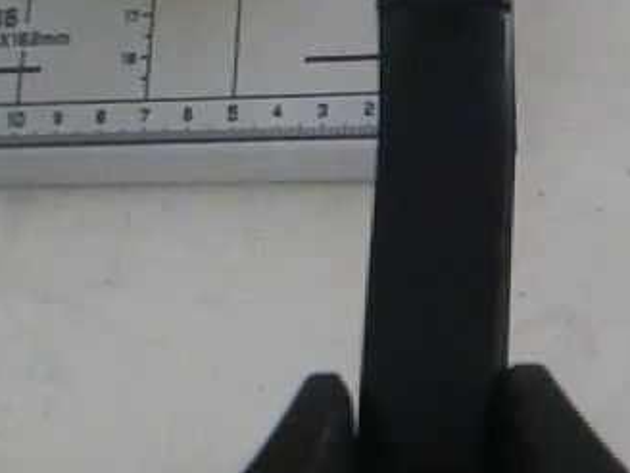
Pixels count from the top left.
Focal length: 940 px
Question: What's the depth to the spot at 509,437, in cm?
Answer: 9.5 centimetres

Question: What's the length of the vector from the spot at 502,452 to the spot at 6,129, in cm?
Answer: 15.7 centimetres

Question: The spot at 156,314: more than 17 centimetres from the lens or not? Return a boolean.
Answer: true

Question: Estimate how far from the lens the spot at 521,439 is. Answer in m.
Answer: 0.093 metres

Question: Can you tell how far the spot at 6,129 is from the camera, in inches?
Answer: 8.6 inches

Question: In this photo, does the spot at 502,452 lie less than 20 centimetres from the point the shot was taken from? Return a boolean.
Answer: true

